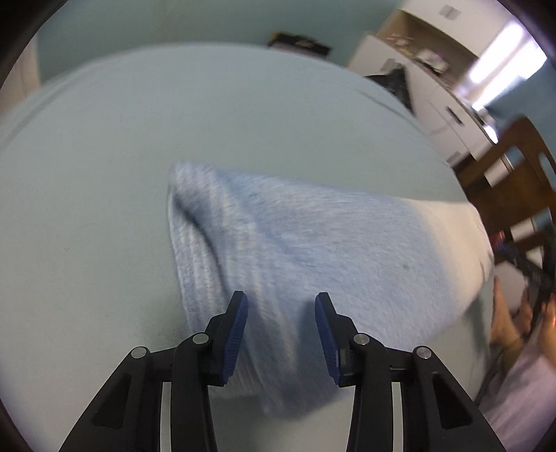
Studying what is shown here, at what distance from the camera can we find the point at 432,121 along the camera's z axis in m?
1.022

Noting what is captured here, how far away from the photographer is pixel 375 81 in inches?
41.50

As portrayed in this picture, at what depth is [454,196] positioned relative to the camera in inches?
20.41

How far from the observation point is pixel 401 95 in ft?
3.358

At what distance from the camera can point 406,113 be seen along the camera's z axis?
0.667 m

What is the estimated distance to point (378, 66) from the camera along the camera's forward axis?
1.218m

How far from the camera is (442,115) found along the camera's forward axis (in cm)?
94.5

